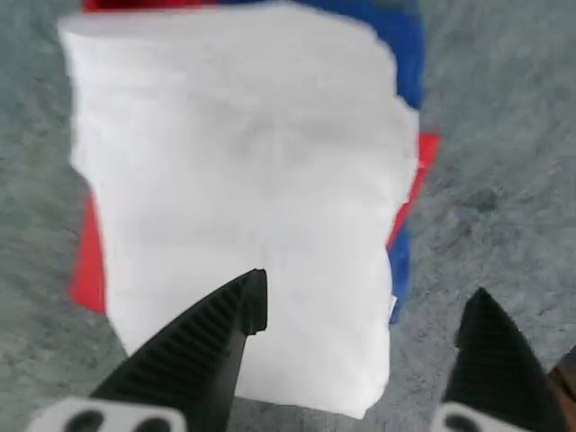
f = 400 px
### Is the red shirt located at x=86, y=260 nearer to the camera than point x=373, y=311, or the other way round?
Point x=373, y=311 is nearer.

### Roughly how far is the red shirt located at x=86, y=260 from the blue shirt located at x=400, y=55 in the actual scene? Round it.
Best guess: 19 cm.

### What's the range from the camera to the blue shirt located at x=400, y=55? Round it.
20 cm or so.

### Which is the more faraway one, the folded white shirt located at x=244, y=189 or point x=499, y=244?
Point x=499, y=244 is further.

### What is the distance between the camera and point x=230, y=94? Round it.
18 cm from the camera.

### What's the camera's distance to point x=179, y=58? Round it.
Depth: 17 cm.

### What's the distance to point x=504, y=388 from the camera position? Round it.
8 cm, roughly.

### What is the distance between the camera and point x=138, y=36? Round it.
That's 17 cm.

